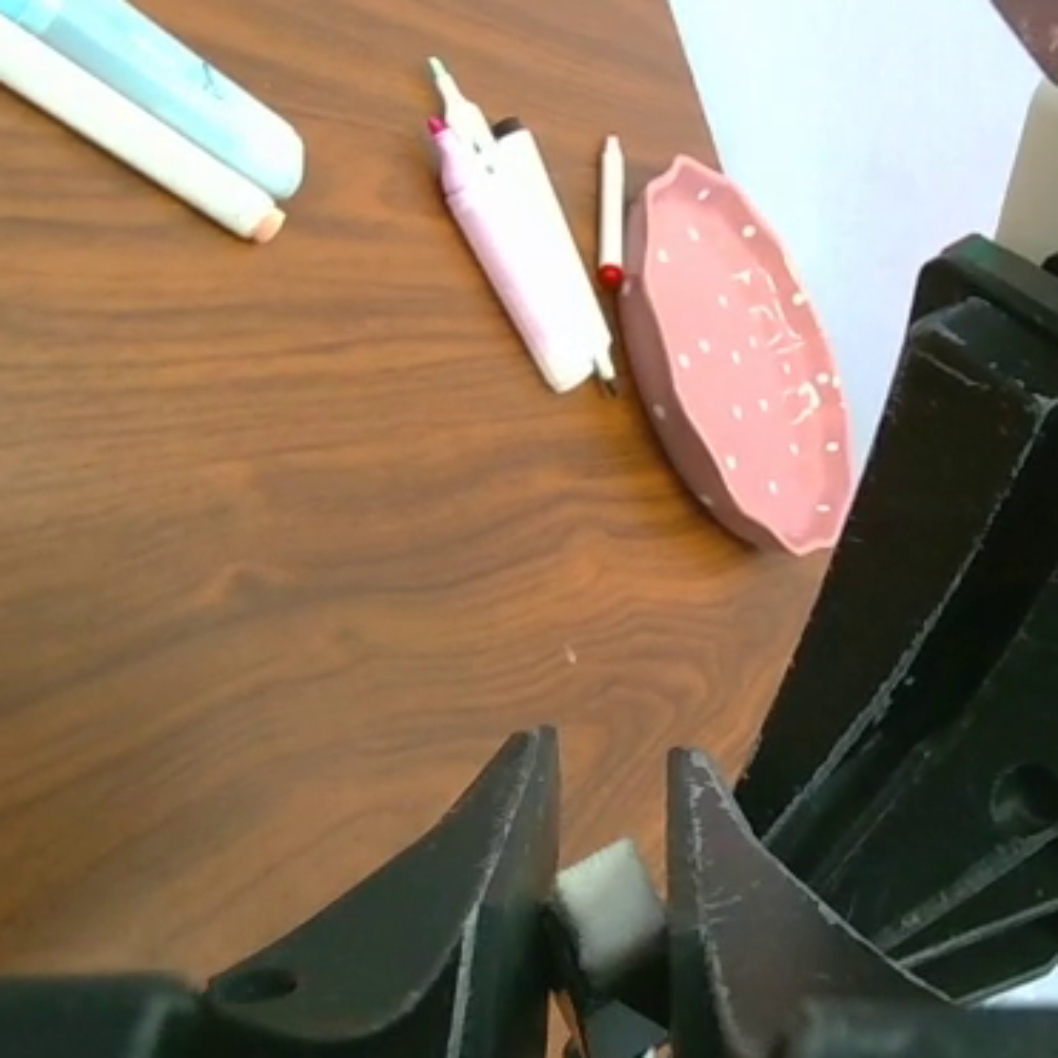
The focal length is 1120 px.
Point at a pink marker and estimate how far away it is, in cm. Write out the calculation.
Pixel: (517, 226)
Opposite edges: (447, 123), (578, 385)
Apparent size = √((578 − 447)² + (385 − 123)²) = 293 px
Actual size ≈ 10.1 cm
Depth = focal length × actual size / apparent size = 1120 × 10.1 / 293 = 38.6 cm
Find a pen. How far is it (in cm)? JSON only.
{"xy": [603, 902], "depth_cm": 11.5}
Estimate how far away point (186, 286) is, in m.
0.29
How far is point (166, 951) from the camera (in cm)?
23.6
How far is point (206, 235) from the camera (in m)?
0.29
